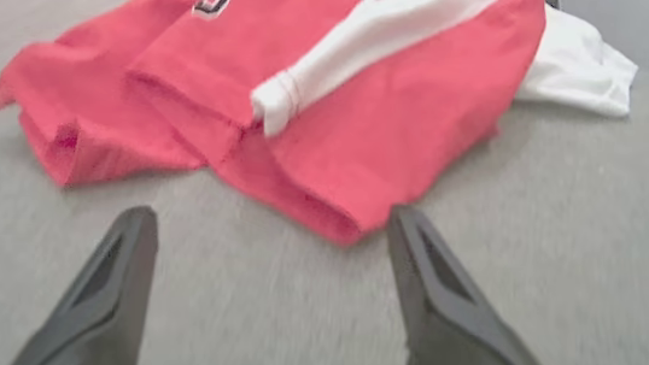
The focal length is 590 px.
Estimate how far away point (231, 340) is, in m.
0.191
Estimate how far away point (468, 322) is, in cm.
7.8
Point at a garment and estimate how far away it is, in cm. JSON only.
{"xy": [311, 69], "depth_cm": 23.6}
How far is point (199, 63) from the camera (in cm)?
27.3
